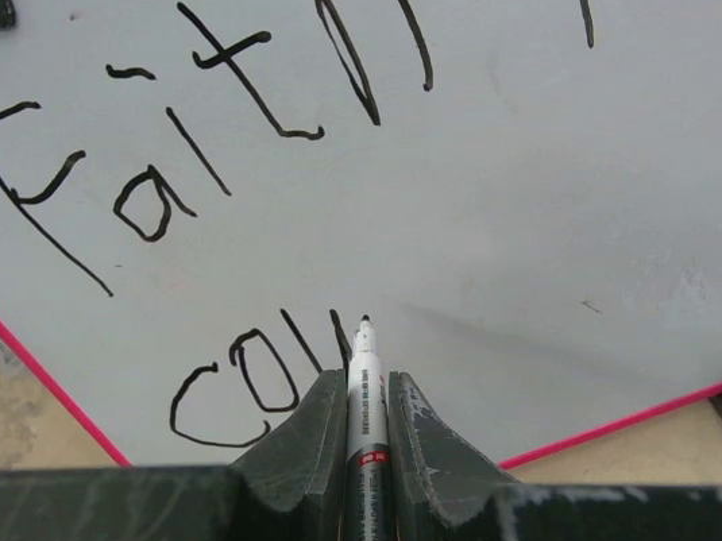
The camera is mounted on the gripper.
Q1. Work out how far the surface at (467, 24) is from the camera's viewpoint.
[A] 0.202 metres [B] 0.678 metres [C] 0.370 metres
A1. A

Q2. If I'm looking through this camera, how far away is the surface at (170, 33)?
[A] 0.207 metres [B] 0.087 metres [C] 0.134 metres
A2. A

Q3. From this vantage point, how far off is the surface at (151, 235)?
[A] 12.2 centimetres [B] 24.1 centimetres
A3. B

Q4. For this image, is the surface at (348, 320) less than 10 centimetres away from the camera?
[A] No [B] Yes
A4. A

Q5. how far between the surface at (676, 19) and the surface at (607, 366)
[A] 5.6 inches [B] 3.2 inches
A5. A

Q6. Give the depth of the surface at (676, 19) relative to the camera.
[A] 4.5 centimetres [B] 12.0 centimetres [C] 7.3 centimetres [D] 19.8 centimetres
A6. D

